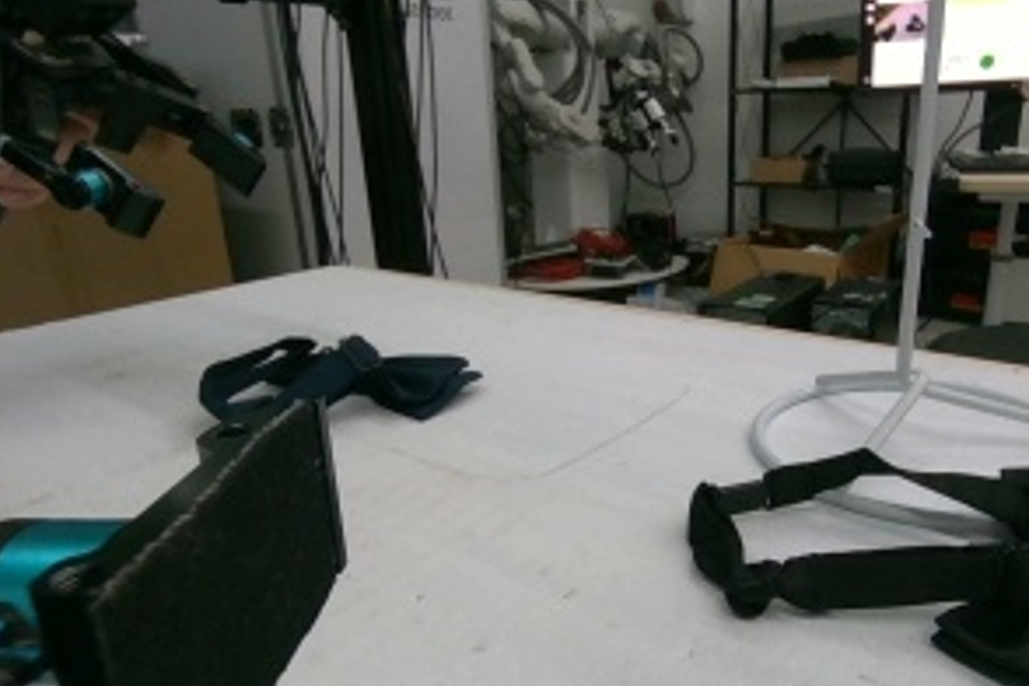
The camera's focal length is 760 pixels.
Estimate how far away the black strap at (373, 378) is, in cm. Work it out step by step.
Physical size ≈ 13.1 cm
Opposite edges: (204, 378), (481, 378)
Size in pixels = 481 - 204 = 277 px
Depth = focal length * physical size / size in pixels = 760 * 13.1 / 277 = 35.9 cm
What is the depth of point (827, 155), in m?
2.99
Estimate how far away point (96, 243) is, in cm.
172.5
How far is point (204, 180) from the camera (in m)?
1.88
